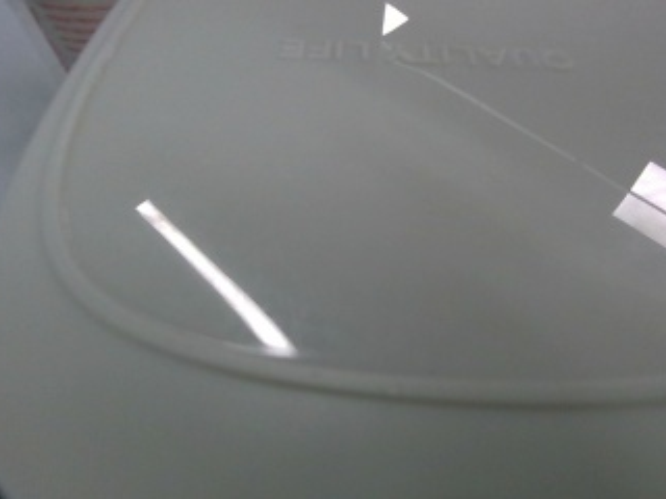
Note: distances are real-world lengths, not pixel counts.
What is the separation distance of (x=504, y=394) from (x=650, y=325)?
0.237 feet

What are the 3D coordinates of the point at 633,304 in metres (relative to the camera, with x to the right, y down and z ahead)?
(0.127, 0.023, 0.186)

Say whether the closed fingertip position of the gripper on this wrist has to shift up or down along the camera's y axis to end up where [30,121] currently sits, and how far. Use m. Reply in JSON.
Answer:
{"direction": "up", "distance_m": 0.088}

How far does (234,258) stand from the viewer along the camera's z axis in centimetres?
21.3

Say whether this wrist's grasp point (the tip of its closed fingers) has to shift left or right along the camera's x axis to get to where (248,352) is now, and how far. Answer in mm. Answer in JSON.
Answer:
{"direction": "left", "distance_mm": 46}

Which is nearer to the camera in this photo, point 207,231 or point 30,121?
point 207,231

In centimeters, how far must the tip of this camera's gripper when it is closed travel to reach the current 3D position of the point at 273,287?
9.9

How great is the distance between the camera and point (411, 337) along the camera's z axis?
18.4cm

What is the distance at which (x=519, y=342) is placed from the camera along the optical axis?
0.181 meters

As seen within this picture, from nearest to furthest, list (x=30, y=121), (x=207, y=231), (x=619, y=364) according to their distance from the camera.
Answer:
(x=619, y=364), (x=207, y=231), (x=30, y=121)

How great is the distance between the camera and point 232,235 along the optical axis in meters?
0.220

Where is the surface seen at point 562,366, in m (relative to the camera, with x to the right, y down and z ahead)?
(0.091, 0.046, 0.174)

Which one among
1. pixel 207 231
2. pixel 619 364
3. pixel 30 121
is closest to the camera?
pixel 619 364

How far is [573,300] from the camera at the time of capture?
0.188m

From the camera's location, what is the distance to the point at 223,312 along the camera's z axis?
7.75 inches

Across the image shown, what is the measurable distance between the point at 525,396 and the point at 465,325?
0.035 m

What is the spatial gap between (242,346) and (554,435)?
0.403ft

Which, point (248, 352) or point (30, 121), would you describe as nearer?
point (248, 352)

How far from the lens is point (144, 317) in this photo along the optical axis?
0.197 m

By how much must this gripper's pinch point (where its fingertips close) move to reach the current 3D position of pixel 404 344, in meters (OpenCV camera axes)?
(0.017, 0.032, 0.071)

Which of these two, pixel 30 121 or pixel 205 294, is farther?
pixel 30 121

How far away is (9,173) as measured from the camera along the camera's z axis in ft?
0.877

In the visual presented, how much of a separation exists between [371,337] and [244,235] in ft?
0.263

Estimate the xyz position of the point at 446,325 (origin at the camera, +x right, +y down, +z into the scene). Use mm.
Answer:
(47, 32, 187)

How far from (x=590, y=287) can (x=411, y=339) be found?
8.2 cm

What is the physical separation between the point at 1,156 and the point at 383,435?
274 millimetres

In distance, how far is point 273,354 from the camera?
0.184m
